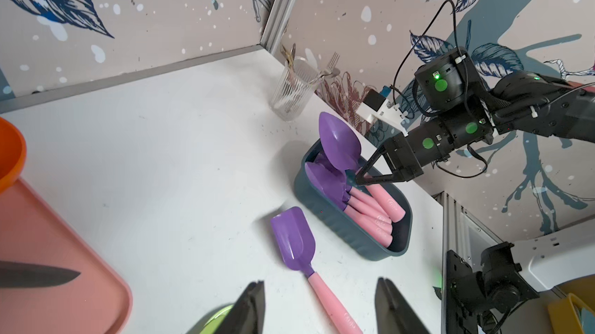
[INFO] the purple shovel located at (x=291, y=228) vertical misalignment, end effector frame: down by 17.8 cm
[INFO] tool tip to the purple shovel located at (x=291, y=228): 29.1 cm
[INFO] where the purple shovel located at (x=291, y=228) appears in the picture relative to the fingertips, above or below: above
